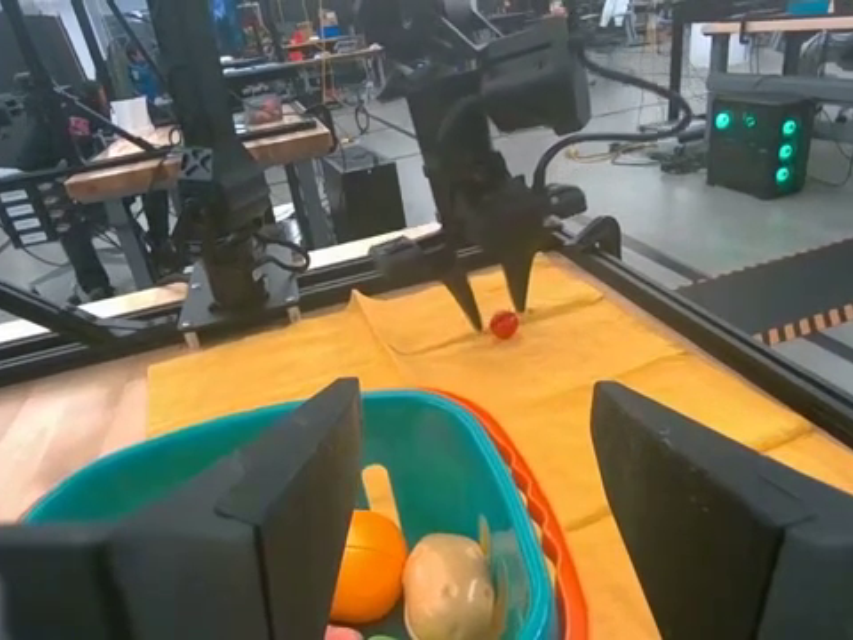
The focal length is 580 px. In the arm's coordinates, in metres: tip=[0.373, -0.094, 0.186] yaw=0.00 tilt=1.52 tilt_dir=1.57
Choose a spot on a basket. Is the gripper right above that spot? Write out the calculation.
Basket: at (427, 443)
Where the gripper would land: below the picture
Error right in the picture ≈ -0.028 m
Error up in the picture ≈ 0.152 m
Picture right, in the arm's axes = (cos(yaw), sin(yaw)) = (cos(0.00), sin(0.00)) = (1.000, 0.000)
Picture up, in the arm's axes = (-sin(yaw), cos(yaw)) = (0.000, 1.000)
Move = error right × picture right + error up × picture up = -0.028 × (1.000, 0.000) + 0.152 × (0.000, 1.000) = (-0.028, 0.152) m
Goal = tip + move = (0.373, -0.094) + (-0.028, 0.152) = (0.345, 0.058) m
Length of the move = √((-0.028)² + 0.152²) = 0.155 m
Lined up (within 0.02 m)? 0.155 ≥ 0.02, so no
